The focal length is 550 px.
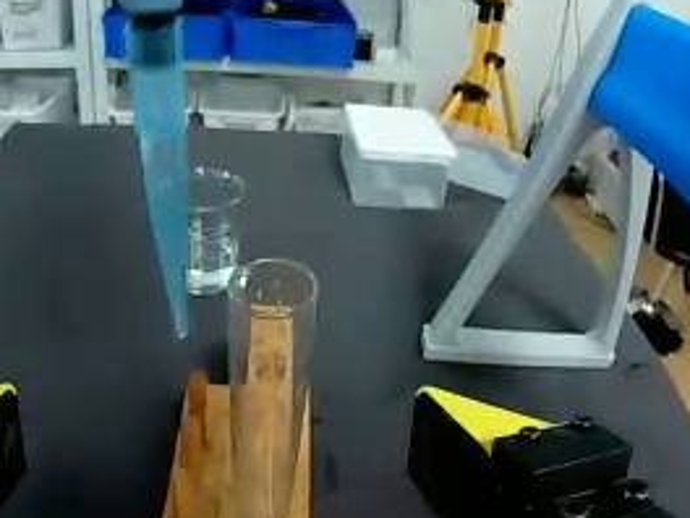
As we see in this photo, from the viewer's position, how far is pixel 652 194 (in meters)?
1.45

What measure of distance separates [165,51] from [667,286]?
7.630 ft

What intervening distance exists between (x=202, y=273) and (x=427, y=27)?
168.3 cm

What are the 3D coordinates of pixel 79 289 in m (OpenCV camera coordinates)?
(-0.211, 0.027, 0.407)

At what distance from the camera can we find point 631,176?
0.33m

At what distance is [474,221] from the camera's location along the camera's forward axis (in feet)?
1.90

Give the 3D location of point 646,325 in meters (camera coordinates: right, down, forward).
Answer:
(1.044, 0.246, 1.678)

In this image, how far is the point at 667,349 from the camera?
5.447 ft

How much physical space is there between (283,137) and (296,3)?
1.54 metres

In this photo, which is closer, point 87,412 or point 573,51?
point 87,412

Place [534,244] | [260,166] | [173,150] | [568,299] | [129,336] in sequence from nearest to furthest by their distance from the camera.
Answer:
1. [173,150]
2. [129,336]
3. [568,299]
4. [534,244]
5. [260,166]

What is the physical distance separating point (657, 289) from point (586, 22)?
130.5 centimetres

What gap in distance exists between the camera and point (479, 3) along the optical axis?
5.170 ft

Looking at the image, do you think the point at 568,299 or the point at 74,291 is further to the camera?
the point at 568,299

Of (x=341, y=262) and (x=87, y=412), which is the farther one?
(x=341, y=262)

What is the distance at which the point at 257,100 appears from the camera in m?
2.06

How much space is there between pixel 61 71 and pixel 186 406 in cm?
213.2

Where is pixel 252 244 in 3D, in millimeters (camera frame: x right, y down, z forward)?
(-84, -13, 495)

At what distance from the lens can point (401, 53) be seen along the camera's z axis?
201.1 centimetres

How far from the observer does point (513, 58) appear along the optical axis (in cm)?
235.9

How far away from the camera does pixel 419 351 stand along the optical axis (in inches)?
16.11

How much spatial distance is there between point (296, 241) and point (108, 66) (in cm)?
155.9

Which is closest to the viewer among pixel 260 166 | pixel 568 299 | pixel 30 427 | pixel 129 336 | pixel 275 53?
pixel 30 427
